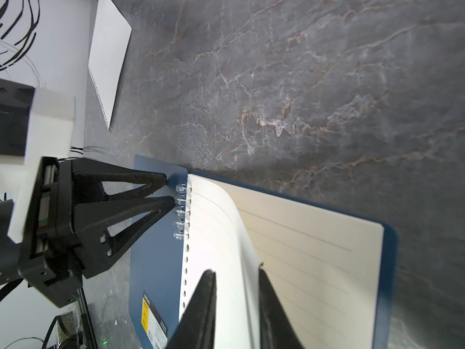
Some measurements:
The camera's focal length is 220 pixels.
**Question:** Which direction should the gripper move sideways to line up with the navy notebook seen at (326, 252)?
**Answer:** Right.

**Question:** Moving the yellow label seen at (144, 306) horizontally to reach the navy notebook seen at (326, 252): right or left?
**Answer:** Right.

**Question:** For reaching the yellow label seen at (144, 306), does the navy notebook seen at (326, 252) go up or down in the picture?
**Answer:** Down.

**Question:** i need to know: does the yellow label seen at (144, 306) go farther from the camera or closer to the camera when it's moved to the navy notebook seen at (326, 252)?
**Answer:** Closer.

